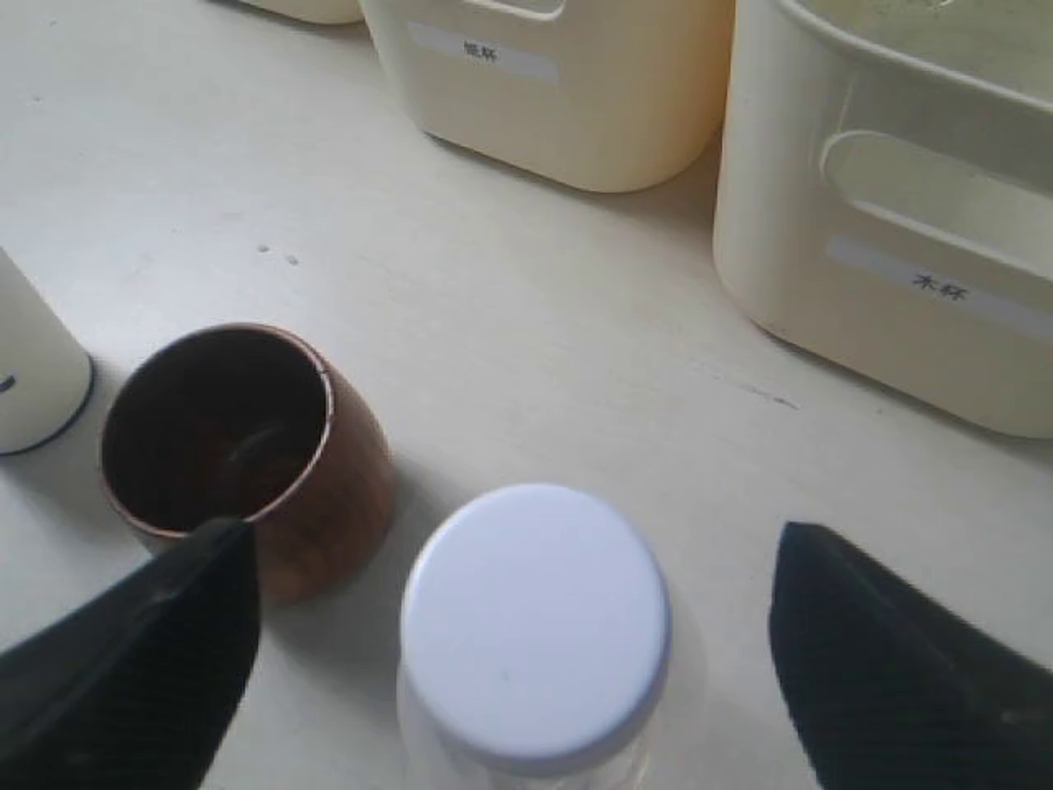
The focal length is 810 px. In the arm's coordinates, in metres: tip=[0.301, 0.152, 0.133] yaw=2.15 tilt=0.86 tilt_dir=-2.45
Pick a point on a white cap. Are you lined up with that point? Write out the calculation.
White cap: at (538, 619)
Going straight down, the gripper lands at: (520, 576)
Error right in the picture ≈ 0.003 m
Error up in the picture ≈ -0.007 m
Picture right, in the arm's axes = (cos(yaw), sin(yaw)) = (cos(2.15), sin(2.15)) = (-0.547, 0.837)
Picture up, in the arm's axes = (-sin(yaw), cos(yaw)) = (-0.837, -0.547)
Move = error right · picture right + error up · picture up = 0.003 · (-0.547, 0.837) + (-0.007) · (-0.837, -0.547) = (0.004, 0.006) m
New position = tip + move = (0.301, 0.152) + (0.004, 0.006) = (0.305, 0.158) m
Length of the move = √(0.004² + 0.006²) = 0.007 m
Lined up (within 0.02 m)? 0.007 < 0.02, so yes
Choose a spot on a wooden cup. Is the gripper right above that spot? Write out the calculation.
Wooden cup: at (249, 453)
Going straight down, the gripper lands at: (520, 576)
Error right in the picture ≈ -0.106 m
Error up in the picture ≈ 0.074 m
Picture right, in the arm's axes = (cos(yaw), sin(yaw)) = (cos(2.15), sin(2.15)) = (-0.547, 0.837)
Picture up, in the arm's axes = (-sin(yaw), cos(yaw)) = (-0.837, -0.547)
Move = error right · picture right + error up · picture up = -0.106 · (-0.547, 0.837) + 0.074 · (-0.837, -0.547) = (-0.004, -0.129) m
New position = tip + move = (0.301, 0.152) + (-0.004, -0.129) = (0.297, 0.023) m
Length of the move = √((-0.004)² + (-0.129)²) = 0.129 m
Lined up (within 0.02 m)? 0.129 ≥ 0.02, so no
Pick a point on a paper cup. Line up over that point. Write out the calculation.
Paper cup: at (25, 376)
Going straight down, the gripper lands at: (520, 576)
Error right in the picture ≈ -0.188 m
Error up in the picture ≈ 0.102 m
Picture right, in the arm's axes = (cos(yaw), sin(yaw)) = (cos(2.15), sin(2.15)) = (-0.547, 0.837)
Picture up, in the arm's axes = (-sin(yaw), cos(yaw)) = (-0.837, -0.547)
Move = error right · picture right + error up · picture up = -0.188 · (-0.547, 0.837) + 0.102 · (-0.837, -0.547) = (0.017, -0.213) m
New position = tip + move = (0.301, 0.152) + (0.017, -0.213) = (0.318, -0.061) m
Length of the move = √(0.017² + (-0.213)²) = 0.214 m
Lined up before moving (within 0.02 m)? 0.214 ≥ 0.02, so no
